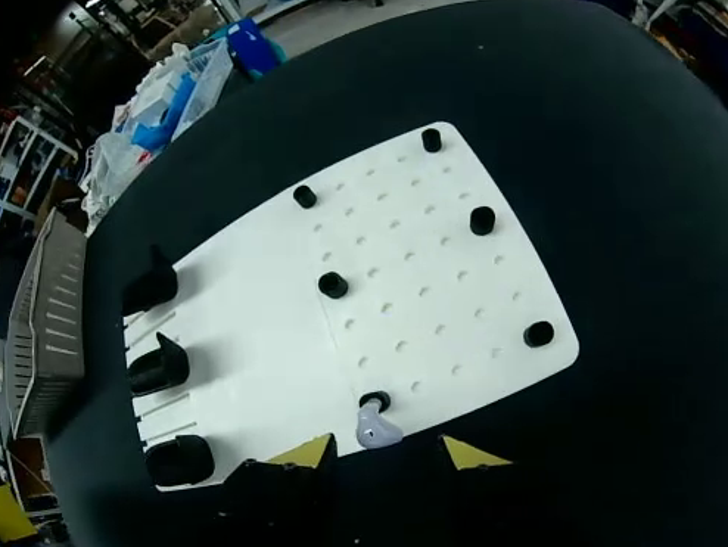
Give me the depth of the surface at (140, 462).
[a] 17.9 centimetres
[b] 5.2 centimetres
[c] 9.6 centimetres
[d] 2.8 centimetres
[a]
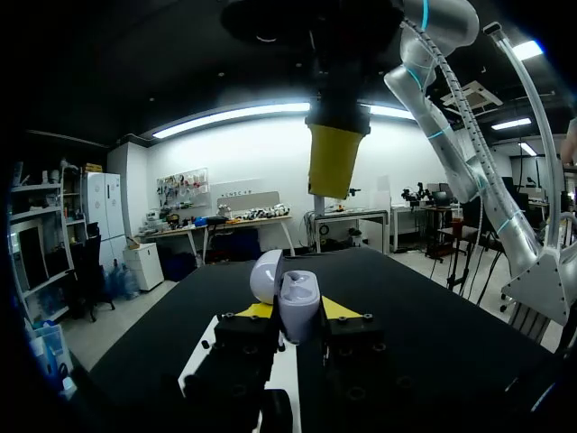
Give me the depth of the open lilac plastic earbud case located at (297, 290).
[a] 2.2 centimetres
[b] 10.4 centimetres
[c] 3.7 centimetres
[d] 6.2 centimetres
[b]
